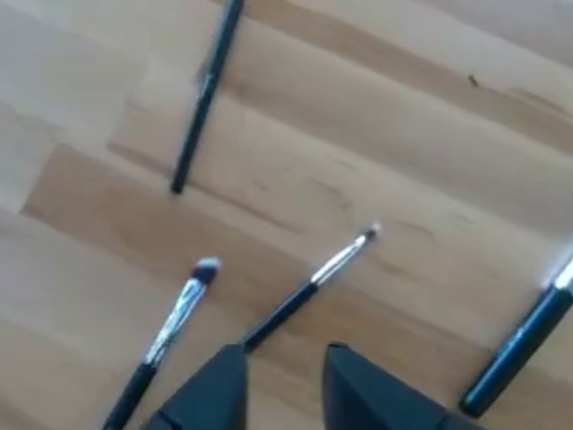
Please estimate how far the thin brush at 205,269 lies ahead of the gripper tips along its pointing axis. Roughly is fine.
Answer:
13cm
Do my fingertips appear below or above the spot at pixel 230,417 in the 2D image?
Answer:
above
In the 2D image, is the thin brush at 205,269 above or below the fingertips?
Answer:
above
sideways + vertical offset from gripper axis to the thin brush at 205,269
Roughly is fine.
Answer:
left 3cm, then down 3cm
